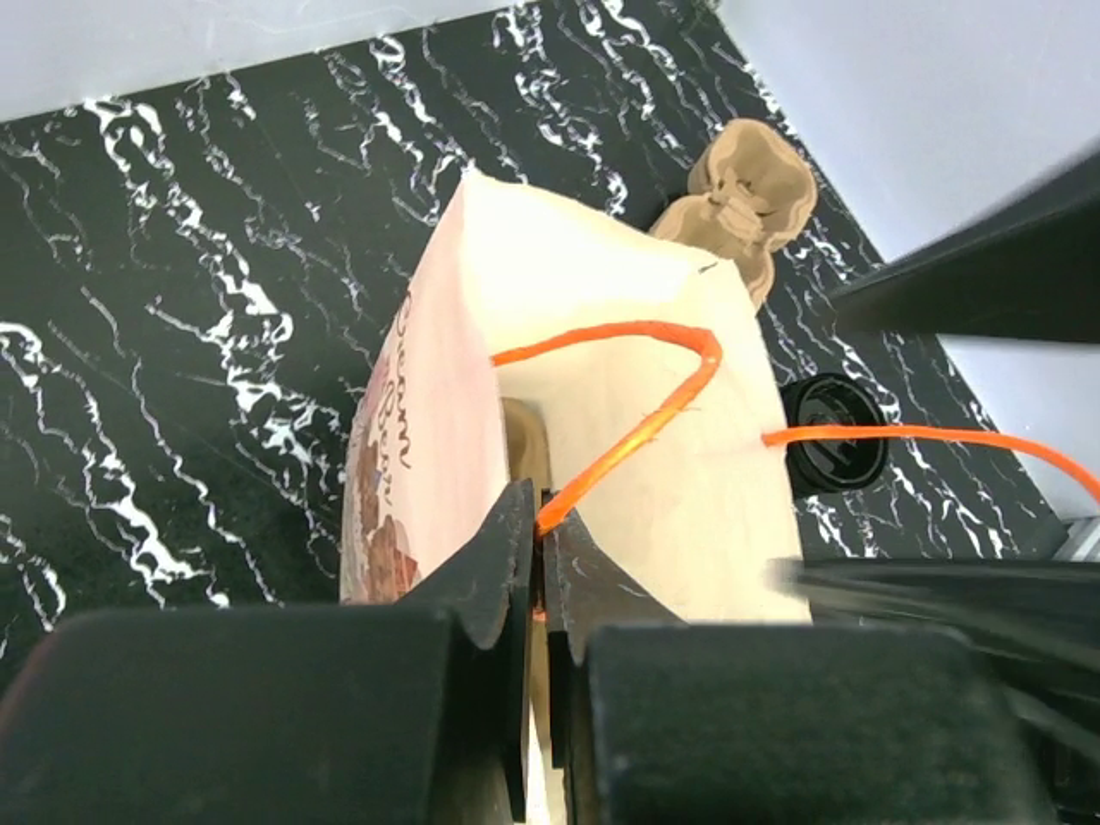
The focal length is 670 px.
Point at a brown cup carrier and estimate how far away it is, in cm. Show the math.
Pixel: (746, 232)
Opposite edges: (694, 169), (792, 238)
Size in pixels = sqrt((792 - 694)^2 + (238 - 169)^2) = 120 px
Actual size ≈ 10.3 cm
Distance from the camera = focal length * actual size / size in pixels = 670 * 10.3 / 120 = 57.5 cm
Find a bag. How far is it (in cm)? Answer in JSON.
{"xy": [521, 267], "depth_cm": 26.0}
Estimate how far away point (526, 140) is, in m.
0.589
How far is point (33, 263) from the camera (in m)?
0.424
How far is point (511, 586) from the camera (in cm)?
8.8
